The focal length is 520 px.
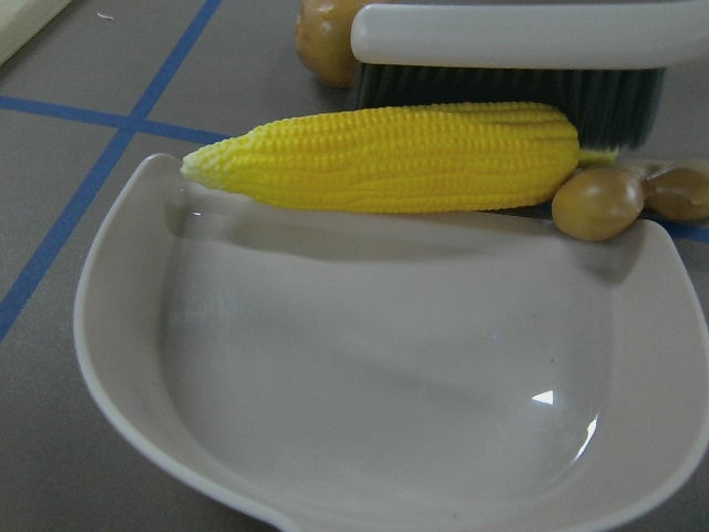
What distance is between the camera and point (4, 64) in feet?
1.006

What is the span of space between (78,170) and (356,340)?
0.558 ft

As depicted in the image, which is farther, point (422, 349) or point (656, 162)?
point (656, 162)

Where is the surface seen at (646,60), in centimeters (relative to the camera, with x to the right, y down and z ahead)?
(10.9, -7.8, 19.2)

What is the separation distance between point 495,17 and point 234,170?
120 mm

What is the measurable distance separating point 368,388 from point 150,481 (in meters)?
0.087

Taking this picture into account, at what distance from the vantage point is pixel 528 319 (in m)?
0.230

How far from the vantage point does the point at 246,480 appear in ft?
0.606

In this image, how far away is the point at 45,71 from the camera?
0.306m

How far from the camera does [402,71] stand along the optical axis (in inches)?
9.21

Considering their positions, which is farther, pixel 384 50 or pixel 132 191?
pixel 132 191

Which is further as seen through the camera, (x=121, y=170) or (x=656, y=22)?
(x=121, y=170)

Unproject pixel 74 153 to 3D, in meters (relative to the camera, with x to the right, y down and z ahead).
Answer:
(-0.148, -0.061, 0.271)

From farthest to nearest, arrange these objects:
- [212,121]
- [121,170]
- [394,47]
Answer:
[212,121] → [121,170] → [394,47]

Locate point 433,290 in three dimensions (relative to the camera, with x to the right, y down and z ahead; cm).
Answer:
(3.6, 1.0, 23.5)

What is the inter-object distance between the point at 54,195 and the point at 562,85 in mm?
246

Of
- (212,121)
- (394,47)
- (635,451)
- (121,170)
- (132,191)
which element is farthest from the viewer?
(212,121)

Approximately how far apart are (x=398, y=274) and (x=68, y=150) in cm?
18.6

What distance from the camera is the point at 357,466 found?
7.51 inches

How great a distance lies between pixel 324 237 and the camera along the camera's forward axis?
24.8 cm

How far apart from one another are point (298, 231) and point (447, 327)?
0.084m

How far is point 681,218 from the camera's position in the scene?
265 mm

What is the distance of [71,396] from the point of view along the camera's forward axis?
0.654 feet
